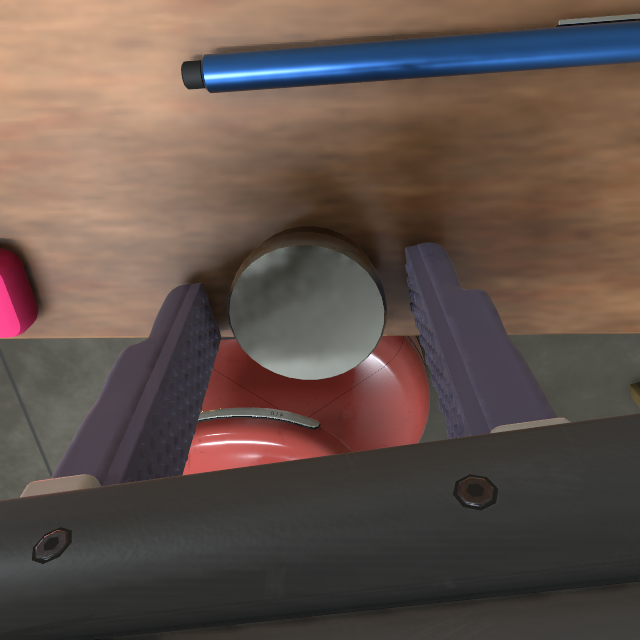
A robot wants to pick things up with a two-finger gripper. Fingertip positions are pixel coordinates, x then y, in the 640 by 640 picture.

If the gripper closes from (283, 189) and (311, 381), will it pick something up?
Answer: Yes

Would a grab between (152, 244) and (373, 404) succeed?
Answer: No

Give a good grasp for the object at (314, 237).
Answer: [[308, 150], [311, 403]]

